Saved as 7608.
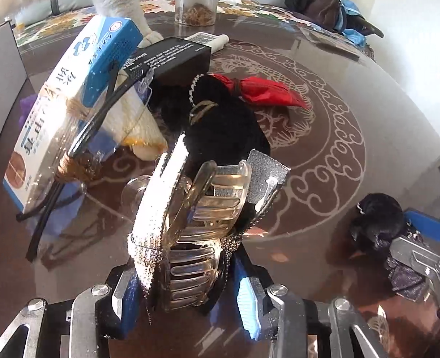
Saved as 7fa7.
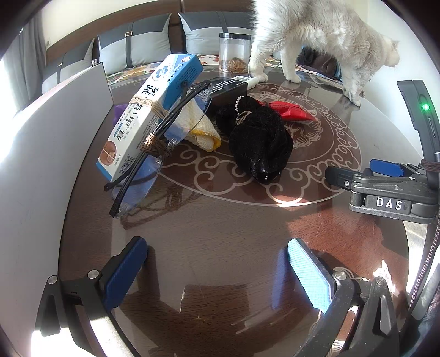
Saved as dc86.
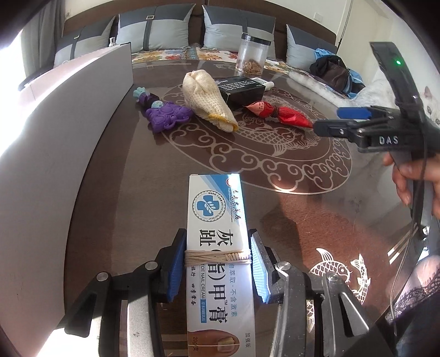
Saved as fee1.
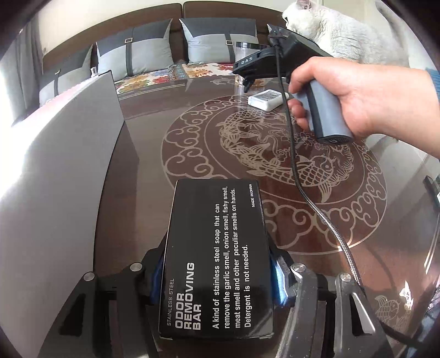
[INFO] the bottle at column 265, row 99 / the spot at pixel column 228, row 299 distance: 30.0 centimeters.
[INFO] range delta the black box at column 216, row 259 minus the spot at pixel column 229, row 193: -2.5 centimeters.
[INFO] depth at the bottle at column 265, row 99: 26.2 centimeters.
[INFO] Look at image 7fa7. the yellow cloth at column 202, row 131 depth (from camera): 13.9 centimeters.
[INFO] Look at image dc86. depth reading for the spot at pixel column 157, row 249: 12.1 centimeters.
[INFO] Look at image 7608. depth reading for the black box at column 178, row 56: 19.3 centimeters.
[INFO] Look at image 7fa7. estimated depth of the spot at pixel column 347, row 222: 12.3 centimeters.
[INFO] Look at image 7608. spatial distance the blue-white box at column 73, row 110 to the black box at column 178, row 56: 12.7 centimeters.
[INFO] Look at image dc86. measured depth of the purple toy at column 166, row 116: 18.5 centimeters.
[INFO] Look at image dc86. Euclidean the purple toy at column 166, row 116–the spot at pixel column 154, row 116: 1.7 centimeters.
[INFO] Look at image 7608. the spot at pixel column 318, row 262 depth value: 13.8 centimeters.
